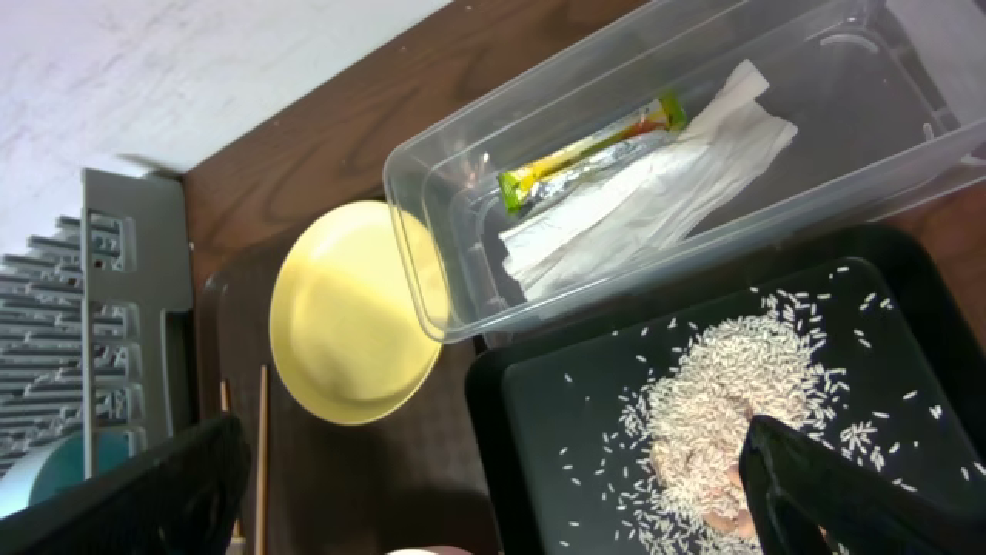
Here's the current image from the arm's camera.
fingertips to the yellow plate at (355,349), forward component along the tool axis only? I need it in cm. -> 29.2 cm
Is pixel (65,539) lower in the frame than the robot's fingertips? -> yes
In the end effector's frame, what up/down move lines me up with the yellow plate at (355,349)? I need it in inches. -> down: 6.5 in
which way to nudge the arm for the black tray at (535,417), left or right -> right
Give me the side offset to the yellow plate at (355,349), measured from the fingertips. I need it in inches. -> left: 4.6 in
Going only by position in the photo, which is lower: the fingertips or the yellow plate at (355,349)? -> the fingertips
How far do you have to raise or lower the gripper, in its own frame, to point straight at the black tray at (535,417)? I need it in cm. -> down: 16.8 cm
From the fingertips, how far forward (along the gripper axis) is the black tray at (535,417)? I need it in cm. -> 21.0 cm
